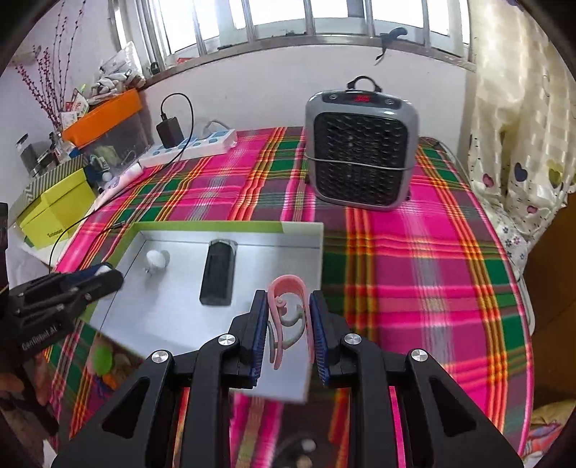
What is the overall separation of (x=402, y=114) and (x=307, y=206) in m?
0.153

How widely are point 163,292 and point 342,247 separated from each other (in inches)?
7.62

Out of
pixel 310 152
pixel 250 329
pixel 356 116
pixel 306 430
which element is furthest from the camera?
pixel 310 152

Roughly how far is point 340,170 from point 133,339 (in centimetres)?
27.8

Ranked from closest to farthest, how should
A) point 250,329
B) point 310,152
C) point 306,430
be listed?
1. point 250,329
2. point 306,430
3. point 310,152

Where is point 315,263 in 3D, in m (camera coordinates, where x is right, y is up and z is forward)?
(0.028, -0.020, 0.207)

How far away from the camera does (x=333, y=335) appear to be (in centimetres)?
8.0

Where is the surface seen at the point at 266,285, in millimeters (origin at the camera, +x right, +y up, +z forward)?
(-18, -40, 198)

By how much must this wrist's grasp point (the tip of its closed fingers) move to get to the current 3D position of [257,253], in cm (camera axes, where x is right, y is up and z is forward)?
(-3.0, 2.4, 9.4)

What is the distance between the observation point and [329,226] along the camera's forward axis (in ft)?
0.787

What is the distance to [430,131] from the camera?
1.414 ft

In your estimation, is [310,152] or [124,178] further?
[124,178]

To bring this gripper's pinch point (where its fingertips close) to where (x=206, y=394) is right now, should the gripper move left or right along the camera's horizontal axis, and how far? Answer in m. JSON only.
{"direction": "left", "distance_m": 0.025}

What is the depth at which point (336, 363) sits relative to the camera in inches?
2.80

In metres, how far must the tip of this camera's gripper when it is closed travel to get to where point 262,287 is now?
0.072

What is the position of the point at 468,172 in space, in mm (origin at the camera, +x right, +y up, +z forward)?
(501, 188, 432)

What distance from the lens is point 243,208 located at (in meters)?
0.276

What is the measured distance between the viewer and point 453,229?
21.3cm

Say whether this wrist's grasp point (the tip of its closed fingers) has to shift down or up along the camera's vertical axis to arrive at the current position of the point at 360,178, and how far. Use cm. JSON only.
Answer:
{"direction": "up", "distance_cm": 10.2}

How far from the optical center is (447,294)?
16.5 centimetres

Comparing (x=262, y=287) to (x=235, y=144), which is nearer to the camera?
(x=262, y=287)

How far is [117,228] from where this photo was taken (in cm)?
29.8

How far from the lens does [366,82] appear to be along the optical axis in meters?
0.390

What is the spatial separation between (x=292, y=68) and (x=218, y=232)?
435 mm

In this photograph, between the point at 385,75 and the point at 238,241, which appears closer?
the point at 238,241

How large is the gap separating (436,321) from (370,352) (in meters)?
0.132

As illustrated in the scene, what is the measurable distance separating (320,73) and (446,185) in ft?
1.206
